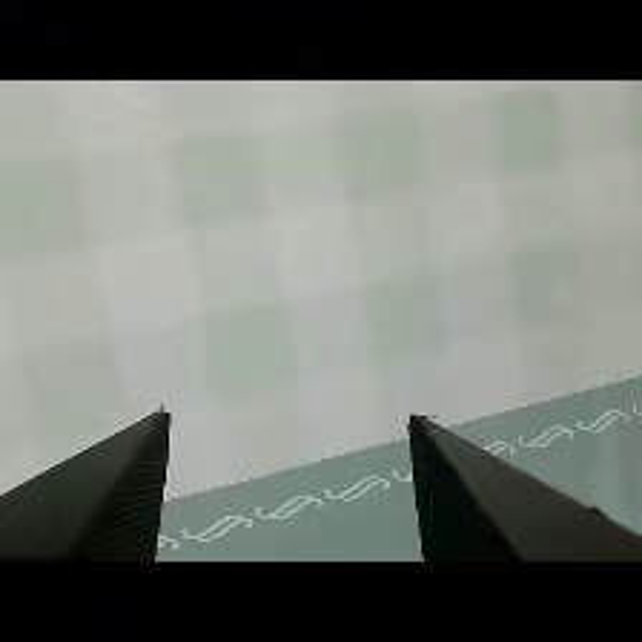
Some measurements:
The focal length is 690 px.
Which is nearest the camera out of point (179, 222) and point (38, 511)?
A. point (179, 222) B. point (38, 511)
B
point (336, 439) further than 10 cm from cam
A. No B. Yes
B
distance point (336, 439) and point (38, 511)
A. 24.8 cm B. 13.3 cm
A
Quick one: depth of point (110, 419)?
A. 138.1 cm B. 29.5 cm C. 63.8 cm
B
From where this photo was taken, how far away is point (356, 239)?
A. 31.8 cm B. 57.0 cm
A
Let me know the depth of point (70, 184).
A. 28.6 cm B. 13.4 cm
A
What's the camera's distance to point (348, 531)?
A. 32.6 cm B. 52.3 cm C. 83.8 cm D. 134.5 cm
A
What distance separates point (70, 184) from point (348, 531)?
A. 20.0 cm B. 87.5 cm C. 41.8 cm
A
